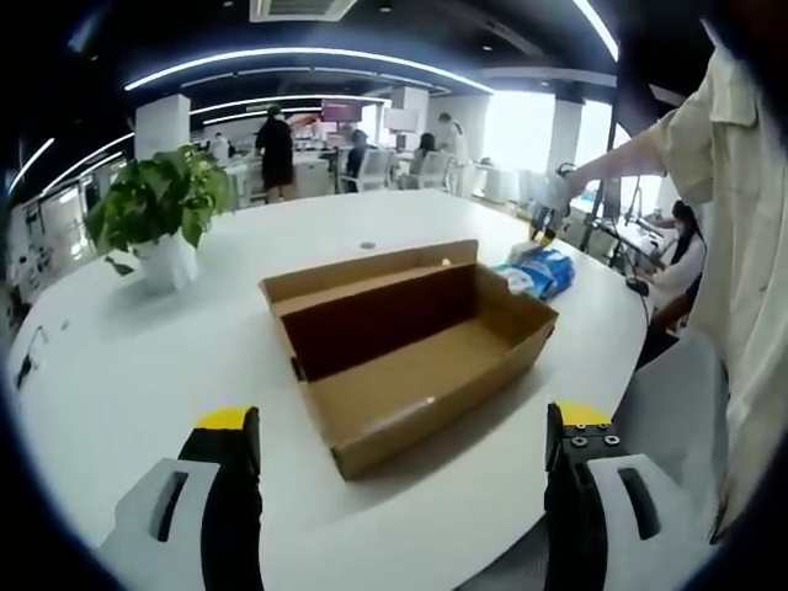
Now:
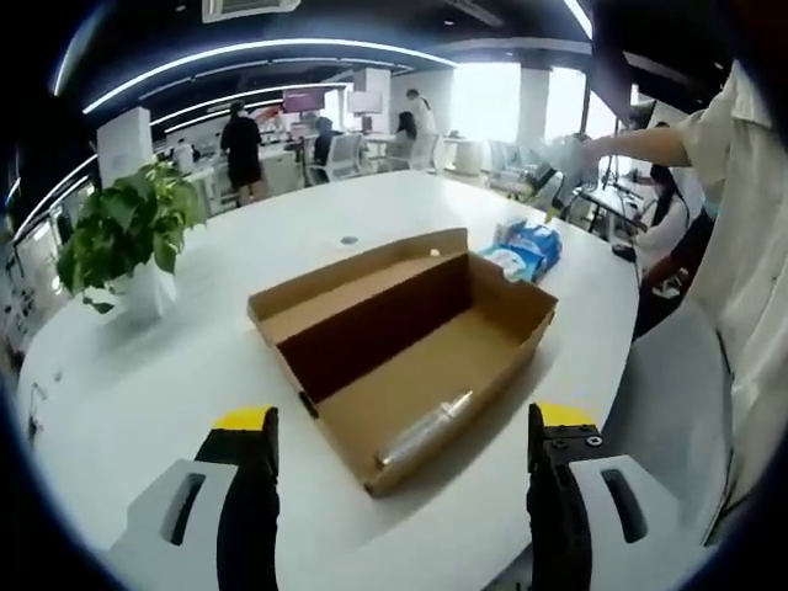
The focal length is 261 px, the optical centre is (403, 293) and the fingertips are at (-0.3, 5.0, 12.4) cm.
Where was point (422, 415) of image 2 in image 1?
[410, 407]
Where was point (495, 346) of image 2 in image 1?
[494, 354]
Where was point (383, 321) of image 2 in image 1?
[386, 315]
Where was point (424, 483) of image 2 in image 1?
[400, 472]
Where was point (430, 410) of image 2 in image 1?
[418, 403]
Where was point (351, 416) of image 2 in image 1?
[339, 398]
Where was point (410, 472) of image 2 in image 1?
[385, 457]
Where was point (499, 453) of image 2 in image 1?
[485, 455]
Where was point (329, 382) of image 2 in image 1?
[325, 364]
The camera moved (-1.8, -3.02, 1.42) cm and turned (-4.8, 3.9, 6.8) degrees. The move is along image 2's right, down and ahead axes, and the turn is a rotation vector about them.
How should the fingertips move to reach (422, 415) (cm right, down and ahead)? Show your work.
Match in image 1: (410, 407)
Lens distortion: small
Corrected for the turn = (410, 407) rotated by (4.8, -3.9, -6.8) degrees = (404, 381)
Disparity in y = 381 − 415 = -34 px
Pixels from centre = 381 − 293 = 88 px
Depth = (focal length × move down − pixels from centre × move ahead) ÷ disparity = (261 × (-3.02) − 88 × 1.42) ÷ (-34) = (-788.22 − 124.96) ÷ (-34) = -913.18 ÷ (-34) = 26.9 cm
Right of the camera ≈ 2.1 cm
Down from the camera ≈ 13.7 cm
From the fingertips = (right, down, depth) − fingertips = (2.1, 13.7, 26.9) − (-0.3, 5.0, 12.4) = (2.4, 8.7, 14.5) cm
Between the fingers? no
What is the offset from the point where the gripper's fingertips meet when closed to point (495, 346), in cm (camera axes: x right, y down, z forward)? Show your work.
Match in image 1: (494, 354)
Lens distortion: small
Corrected for the turn = (494, 354) rotated by (4.8, -3.9, -6.8) degrees = (478, 321)
Disparity in y = 321 − 346 = -25 px
Pixels from centre = 321 − 293 = 28 px
Depth = (focal length × move down − pixels from centre × move ahead) ÷ disparity = (261 × (-3.02) − 28 × 1.42) ÷ (-25) = (-788.22 − 39.76) ÷ (-25) = -827.98 ÷ (-25) = 33.1 cm
Right of the camera ≈ 12.4 cm
Down from the camera ≈ 7.2 cm
From the fingertips = (right, down, depth) − fingertips = (12.4, 7.2, 33.1) − (-0.3, 5.0, 12.4) = (12.7, 2.2, 20.7) cm
Between the fingers? no
